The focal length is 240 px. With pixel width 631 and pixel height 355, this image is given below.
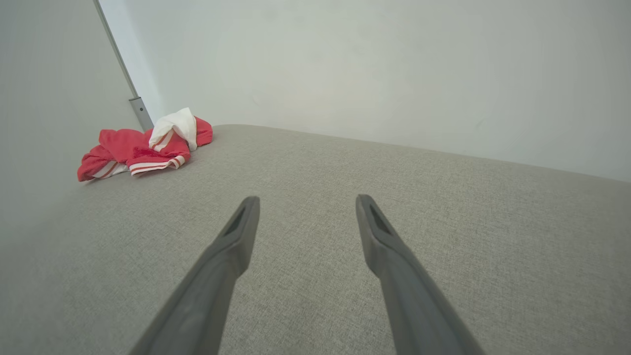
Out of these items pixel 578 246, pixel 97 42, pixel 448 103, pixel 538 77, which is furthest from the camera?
pixel 97 42

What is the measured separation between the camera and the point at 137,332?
0.171m

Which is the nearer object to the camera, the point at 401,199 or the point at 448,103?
the point at 401,199

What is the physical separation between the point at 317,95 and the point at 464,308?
55.7 centimetres

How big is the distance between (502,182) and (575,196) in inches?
2.54

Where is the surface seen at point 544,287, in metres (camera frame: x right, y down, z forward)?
(0.152, 0.062, 0.155)

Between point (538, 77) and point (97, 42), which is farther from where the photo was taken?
point (97, 42)

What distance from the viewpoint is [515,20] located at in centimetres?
35.3

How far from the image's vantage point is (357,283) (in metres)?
0.175

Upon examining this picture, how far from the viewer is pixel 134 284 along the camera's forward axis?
206mm

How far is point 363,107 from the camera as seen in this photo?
0.550m

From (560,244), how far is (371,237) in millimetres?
195

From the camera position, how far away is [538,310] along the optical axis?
144mm

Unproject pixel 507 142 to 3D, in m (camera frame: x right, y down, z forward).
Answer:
(0.351, -0.098, 0.437)

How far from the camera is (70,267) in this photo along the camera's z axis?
9.39 inches

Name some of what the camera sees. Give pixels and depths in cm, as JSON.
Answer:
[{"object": "garment", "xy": [145, 143], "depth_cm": 38.4}]

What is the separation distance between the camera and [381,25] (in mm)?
453

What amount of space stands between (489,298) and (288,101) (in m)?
0.622
